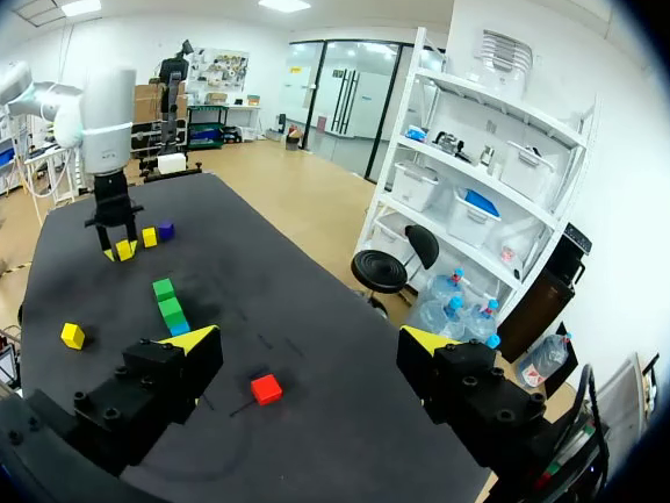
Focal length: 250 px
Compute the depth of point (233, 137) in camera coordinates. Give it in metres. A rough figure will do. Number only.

3.63

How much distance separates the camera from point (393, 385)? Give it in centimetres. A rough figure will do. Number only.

35

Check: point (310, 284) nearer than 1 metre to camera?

Yep

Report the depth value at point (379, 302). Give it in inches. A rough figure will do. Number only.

58

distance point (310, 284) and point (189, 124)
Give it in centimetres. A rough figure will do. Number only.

403

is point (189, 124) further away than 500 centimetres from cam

Nope

